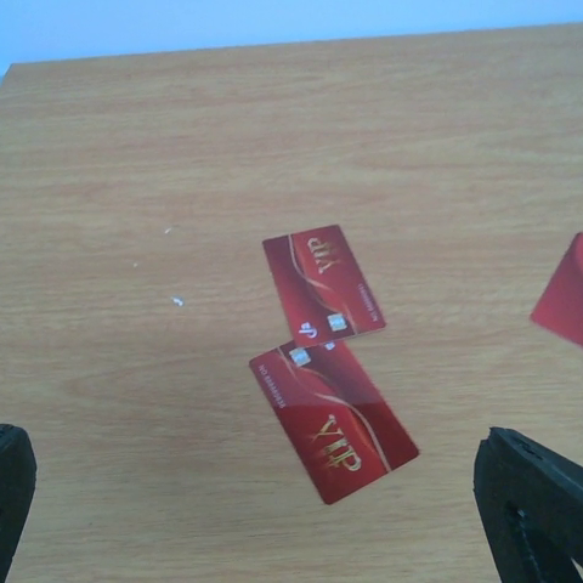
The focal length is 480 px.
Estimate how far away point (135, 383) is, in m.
0.264
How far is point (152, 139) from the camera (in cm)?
39.4
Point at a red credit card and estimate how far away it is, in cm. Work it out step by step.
Location: (347, 437)
Opposite edges: (300, 347), (373, 480)
Size in the image = sqrt((373 - 300)^2 + (480 - 347)^2) = 152 px
Physical size ≈ 7.8 cm
Depth = focal length * physical size / size in the image = 480 * 7.8 / 152 = 24.6 cm
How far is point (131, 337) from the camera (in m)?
0.283
